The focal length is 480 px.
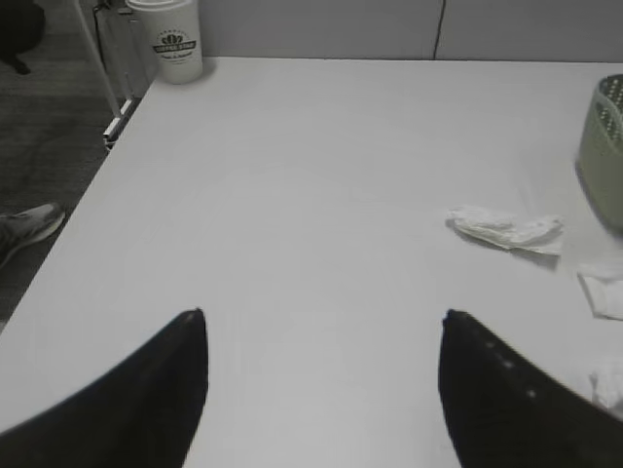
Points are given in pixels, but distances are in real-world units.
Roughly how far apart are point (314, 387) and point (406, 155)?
0.291 metres

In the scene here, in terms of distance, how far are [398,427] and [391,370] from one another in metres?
0.042

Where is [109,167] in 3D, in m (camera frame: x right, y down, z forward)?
(-0.229, -0.059, 0.537)

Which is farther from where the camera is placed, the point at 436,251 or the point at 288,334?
the point at 436,251

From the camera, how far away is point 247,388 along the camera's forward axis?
36.4 centimetres

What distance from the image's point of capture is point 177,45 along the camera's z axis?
601 millimetres

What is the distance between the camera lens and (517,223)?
0.472m

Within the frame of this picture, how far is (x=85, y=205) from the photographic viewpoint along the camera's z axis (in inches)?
19.57

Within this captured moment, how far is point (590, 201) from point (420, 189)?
172mm

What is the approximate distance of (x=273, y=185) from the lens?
1.689ft

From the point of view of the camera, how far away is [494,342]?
0.099 m

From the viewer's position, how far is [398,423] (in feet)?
1.132

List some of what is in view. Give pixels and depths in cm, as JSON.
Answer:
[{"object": "white cup", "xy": [175, 40], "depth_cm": 59.6}]

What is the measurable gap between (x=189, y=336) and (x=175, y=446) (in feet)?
0.071

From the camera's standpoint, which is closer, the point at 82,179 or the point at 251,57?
the point at 251,57

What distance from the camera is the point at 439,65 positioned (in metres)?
0.675

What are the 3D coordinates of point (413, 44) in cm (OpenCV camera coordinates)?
(13.6, -24.3, 66.3)

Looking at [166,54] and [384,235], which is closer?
[384,235]
